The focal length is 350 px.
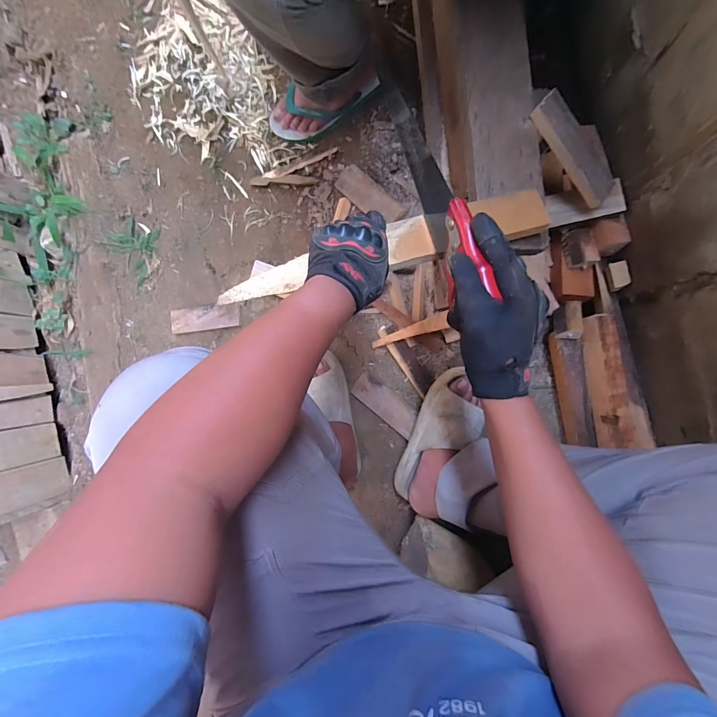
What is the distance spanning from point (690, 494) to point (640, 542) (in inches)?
2.62

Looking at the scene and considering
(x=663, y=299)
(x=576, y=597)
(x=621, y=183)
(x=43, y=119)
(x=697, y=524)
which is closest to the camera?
(x=576, y=597)

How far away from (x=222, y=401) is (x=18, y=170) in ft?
3.86

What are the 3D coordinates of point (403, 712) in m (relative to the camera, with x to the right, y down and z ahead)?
(0.026, 0.208, 0.207)

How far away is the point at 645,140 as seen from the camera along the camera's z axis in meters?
0.53

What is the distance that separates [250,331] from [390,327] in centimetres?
49.0

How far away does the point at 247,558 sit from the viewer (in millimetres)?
304

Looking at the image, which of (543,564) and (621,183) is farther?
(621,183)

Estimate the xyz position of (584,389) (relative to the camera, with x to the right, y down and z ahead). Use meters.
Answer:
(0.399, 0.055, 0.625)

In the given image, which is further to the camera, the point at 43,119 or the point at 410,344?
the point at 43,119

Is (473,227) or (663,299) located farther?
(663,299)

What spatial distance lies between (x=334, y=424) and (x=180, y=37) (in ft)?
2.99

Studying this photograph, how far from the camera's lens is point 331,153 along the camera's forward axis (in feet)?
2.55

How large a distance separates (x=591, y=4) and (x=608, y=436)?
0.74 meters

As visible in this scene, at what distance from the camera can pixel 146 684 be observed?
0.483ft

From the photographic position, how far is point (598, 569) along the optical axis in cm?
29.7

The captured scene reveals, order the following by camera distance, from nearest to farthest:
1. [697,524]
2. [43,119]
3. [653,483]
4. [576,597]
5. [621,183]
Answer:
[576,597]
[697,524]
[653,483]
[621,183]
[43,119]

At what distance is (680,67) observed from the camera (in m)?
0.46

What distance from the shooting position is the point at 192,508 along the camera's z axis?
8.26 inches

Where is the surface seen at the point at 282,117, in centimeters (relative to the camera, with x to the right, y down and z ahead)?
(-16.3, -51.5, 75.6)

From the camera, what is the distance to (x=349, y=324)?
0.78m

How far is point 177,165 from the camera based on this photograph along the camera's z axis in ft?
2.76

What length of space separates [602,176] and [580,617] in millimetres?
613
